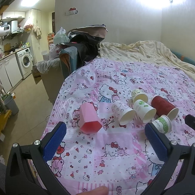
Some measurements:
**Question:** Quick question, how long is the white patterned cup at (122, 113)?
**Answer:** approximately 9.0 centimetres

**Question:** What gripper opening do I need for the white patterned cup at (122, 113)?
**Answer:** approximately 5.8 centimetres

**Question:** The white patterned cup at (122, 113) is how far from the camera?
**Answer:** approximately 28.5 centimetres

